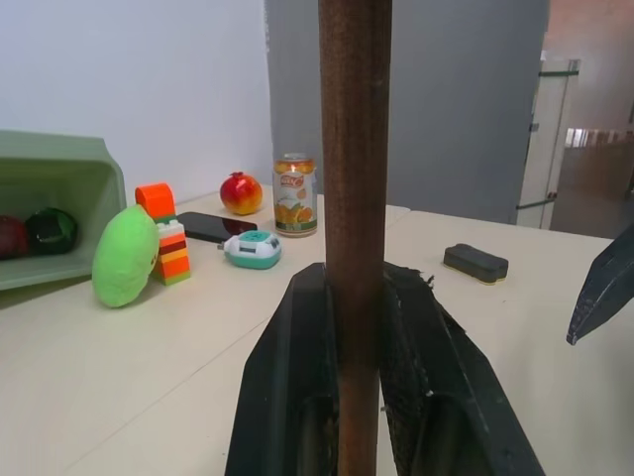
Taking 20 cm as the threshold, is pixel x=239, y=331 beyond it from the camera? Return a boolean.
True
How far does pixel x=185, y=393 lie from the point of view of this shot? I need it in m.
Pixel x=185, y=393 sits about 0.283 m away.
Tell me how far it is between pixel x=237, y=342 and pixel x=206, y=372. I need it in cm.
I get 4.0 cm.
